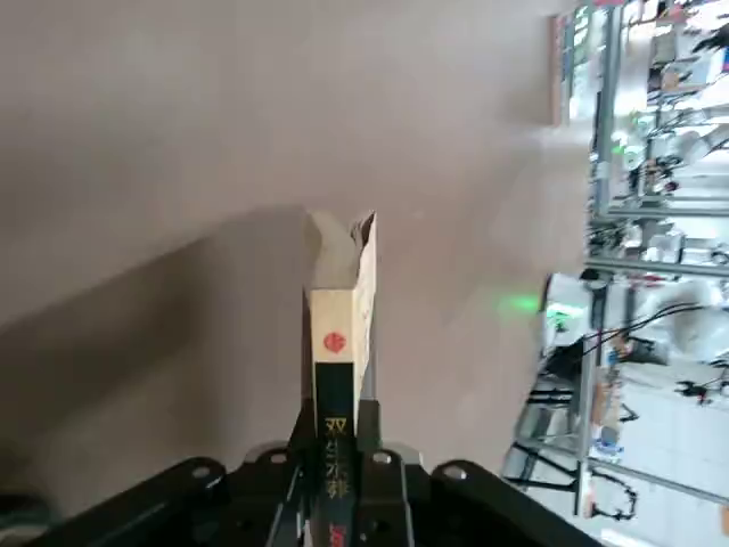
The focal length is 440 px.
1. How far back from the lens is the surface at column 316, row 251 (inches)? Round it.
5
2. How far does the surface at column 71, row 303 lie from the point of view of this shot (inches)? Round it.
8
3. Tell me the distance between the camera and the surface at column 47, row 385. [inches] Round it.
8
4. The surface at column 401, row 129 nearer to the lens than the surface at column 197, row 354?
No.
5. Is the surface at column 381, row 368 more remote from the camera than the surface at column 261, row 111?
Yes.
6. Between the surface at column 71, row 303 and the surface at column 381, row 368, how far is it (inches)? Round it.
13
